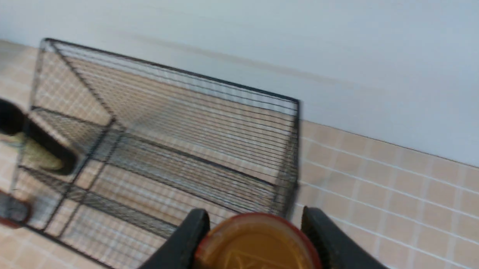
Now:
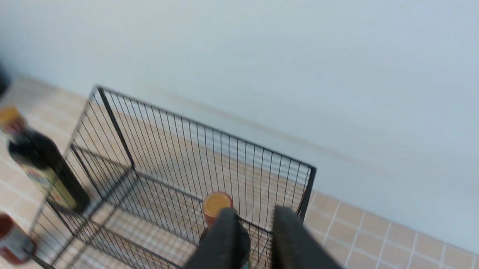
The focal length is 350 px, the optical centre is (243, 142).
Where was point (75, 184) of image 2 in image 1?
[54, 143]
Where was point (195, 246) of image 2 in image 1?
[190, 194]
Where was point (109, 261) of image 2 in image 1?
[104, 217]
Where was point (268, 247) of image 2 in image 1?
[267, 189]
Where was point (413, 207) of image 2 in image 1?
[424, 129]
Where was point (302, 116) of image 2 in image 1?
[287, 38]
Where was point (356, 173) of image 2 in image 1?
[357, 98]
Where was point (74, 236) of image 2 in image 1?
[63, 196]
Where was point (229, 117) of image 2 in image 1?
[206, 50]
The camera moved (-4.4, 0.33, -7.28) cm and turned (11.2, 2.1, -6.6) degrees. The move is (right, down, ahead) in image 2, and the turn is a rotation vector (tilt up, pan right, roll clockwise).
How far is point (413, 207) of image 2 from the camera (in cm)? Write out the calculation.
Match in image 1: (424, 129)
Lens distortion: small
Without the rotation = (424, 129) rotated by (-11.2, -2.1, 6.6) degrees = (407, 218)
Parallax in y = 218 - 207 = 11 px
Pixels from centre = 218 - 142 = 76 px
Depth = (focal length * move down - pixels from centre * move ahead) / parallax = (350 * 0.33 - 76 * (-7.28)) / 11 = (115.5 - (-553.28)) / 11 = 668.78 / 11 = 60.8 cm
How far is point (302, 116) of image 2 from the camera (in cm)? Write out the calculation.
Match in image 1: (287, 38)
Lens distortion: small
Without the rotation = (287, 38) rotated by (-11.2, -2.1, 6.6) degrees = (280, 114)
Parallax in x = 280 - 302 = -22 px
Pixels from centre = 280 - 243 = 37 px
Depth = (focal length * move right - pixels from centre * move ahead) / parallax = (350 * (-4.4) - 37 * (-7.28)) / (-22) = (-1540 - (-269.36)) / (-22) = -1270.64 / (-22) = 57.8 cm
